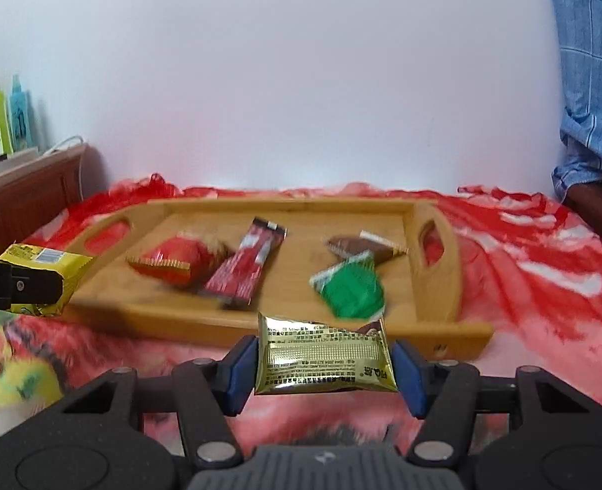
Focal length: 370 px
How far would I have to move to get from the gold snack packet near (326, 364) to the spot at pixel (303, 432) in a straight line? A rough figure will do.

~7 centimeters

Assess if the spot at pixel (322, 321) is at a larger distance from the camera than the gold snack packet near (326, 364). (yes/no)

yes

Tell me if the spot at pixel (310, 132) is nearer to the camera than 26 centimeters. (yes/no)

no

Please tell me the depth of the spot at pixel (391, 42) as seen from the camera. A rough figure will do.

~55 centimeters

distance from camera to the spot at pixel (259, 203)? A rough figure will do.

~46 centimeters

does the spot at pixel (207, 132) sit further than 130 centimeters away from the lens
(yes/no)

no

Depth estimate for the spot at pixel (597, 224), please. A rough figure will do.

~41 centimeters

If you measured straight from the spot at pixel (207, 132) to the spot at pixel (322, 321) with a ruler, what would you get? A rough figure will do.

~54 centimeters

